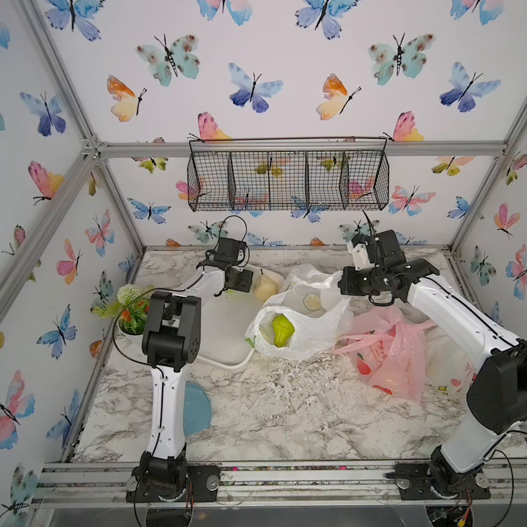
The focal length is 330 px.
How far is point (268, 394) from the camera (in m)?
0.889
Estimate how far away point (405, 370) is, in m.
0.831
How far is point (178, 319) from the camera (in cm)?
65.1
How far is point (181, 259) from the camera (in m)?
1.203
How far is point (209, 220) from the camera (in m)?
1.192
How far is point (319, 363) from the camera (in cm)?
94.4
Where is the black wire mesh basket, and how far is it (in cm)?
(216, 177), 100.2 cm
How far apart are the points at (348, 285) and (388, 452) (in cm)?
41.8
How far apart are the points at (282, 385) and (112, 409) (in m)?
0.449
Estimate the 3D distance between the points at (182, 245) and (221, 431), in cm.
71.7
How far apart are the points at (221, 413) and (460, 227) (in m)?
1.014
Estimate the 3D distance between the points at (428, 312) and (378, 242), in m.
0.174
